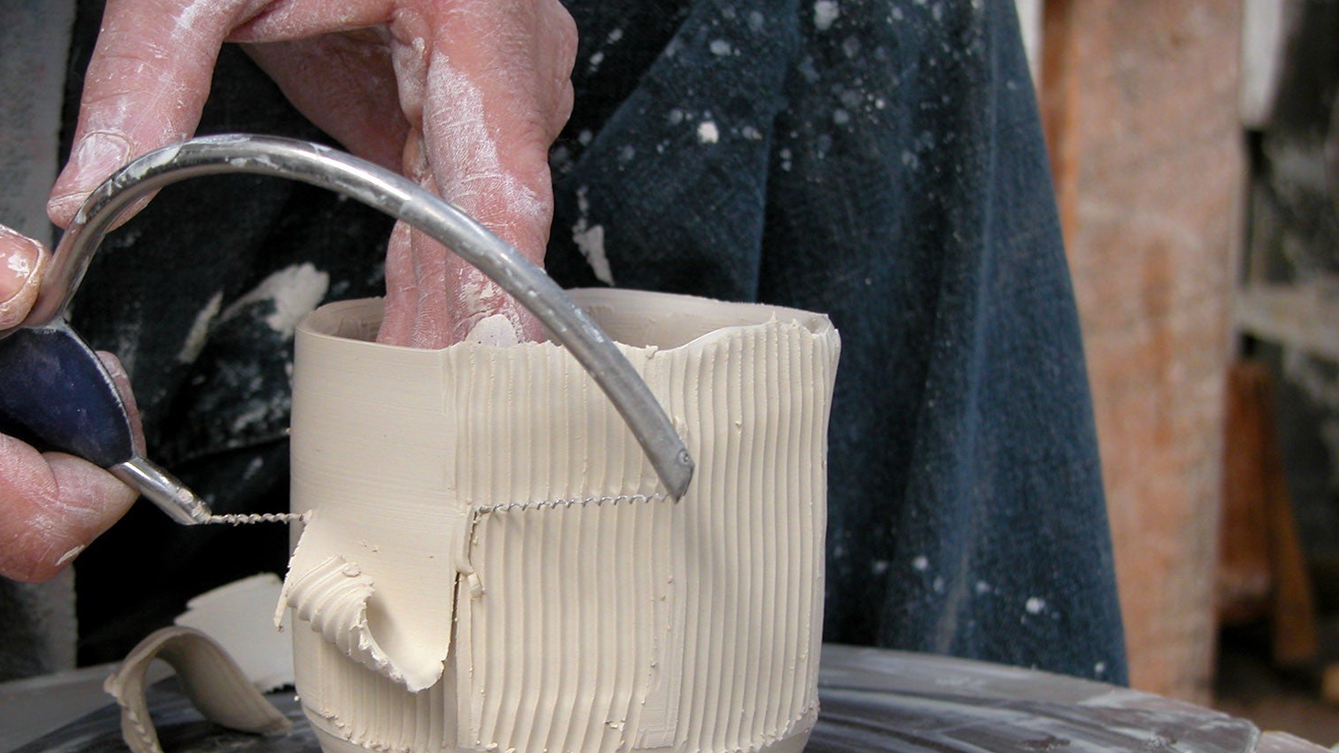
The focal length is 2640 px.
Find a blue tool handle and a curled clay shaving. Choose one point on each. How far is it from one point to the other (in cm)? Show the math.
Blue tool handle: pixel (34, 389), depth ≈ 52.3 cm
Curled clay shaving: pixel (198, 684), depth ≈ 57.5 cm
Difference across the image ≈ 6.8 cm
Depth difference = 57.5 − 52.3 = 5.2 cm
Distance = √(difference across the image² + depth difference²) = √(6.8² + 5.2²) = 8.6 cm
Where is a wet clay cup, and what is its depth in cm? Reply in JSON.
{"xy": [560, 598], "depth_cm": 48.6}
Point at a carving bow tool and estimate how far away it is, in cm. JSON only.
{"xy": [86, 399], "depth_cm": 51.9}
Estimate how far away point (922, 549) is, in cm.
73.6
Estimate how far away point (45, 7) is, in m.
0.705
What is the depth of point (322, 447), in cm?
51.4
